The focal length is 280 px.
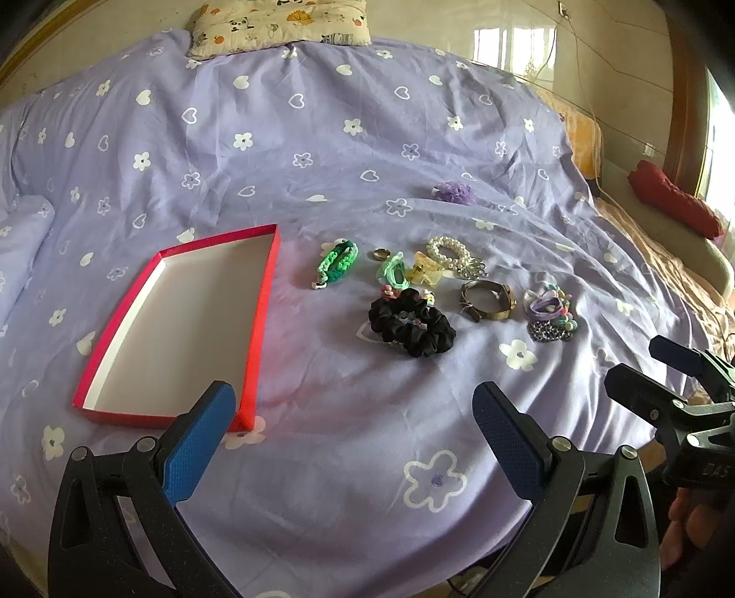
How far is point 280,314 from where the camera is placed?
282 millimetres

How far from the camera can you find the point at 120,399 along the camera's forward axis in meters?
0.199

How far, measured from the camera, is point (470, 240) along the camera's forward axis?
1.232 feet

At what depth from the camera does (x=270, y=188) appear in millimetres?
489

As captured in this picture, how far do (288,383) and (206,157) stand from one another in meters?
0.518

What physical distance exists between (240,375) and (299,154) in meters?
0.493

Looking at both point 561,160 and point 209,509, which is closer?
point 209,509

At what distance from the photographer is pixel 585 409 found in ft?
0.557

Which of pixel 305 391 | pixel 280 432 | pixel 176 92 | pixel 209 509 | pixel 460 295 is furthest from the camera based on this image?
pixel 176 92

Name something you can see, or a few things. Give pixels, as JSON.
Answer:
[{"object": "red cushion", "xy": [675, 197]}, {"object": "pearl bracelet", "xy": [448, 253]}, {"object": "chain", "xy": [549, 332]}, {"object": "patterned pillow", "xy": [280, 23]}, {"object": "brass bangle", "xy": [486, 299]}, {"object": "green braided bracelet", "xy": [338, 264]}]

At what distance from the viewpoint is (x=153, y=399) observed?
20.3 centimetres

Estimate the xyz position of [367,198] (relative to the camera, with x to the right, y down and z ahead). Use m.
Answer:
(0.023, -0.181, 0.469)

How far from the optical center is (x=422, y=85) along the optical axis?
0.527 metres

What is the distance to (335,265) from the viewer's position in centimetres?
33.6

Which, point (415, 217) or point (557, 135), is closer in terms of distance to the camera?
point (415, 217)

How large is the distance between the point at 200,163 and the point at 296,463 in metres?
0.587

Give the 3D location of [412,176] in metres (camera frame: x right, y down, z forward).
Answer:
(0.122, -0.263, 0.544)

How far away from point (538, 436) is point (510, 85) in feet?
3.050
